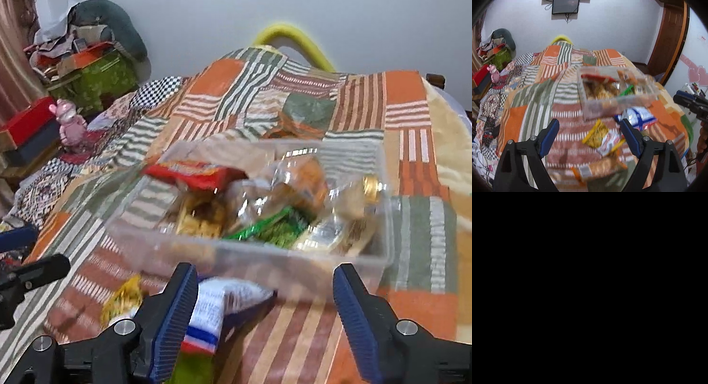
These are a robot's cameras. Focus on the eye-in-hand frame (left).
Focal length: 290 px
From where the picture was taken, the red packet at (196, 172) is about 29.2 cm away.
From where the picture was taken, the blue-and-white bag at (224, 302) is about 19.4 cm away.
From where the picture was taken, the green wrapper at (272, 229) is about 26.8 cm away.
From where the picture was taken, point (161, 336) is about 7.6 cm away.
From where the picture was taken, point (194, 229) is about 28.2 cm away.
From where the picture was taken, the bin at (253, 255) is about 21.5 cm away.
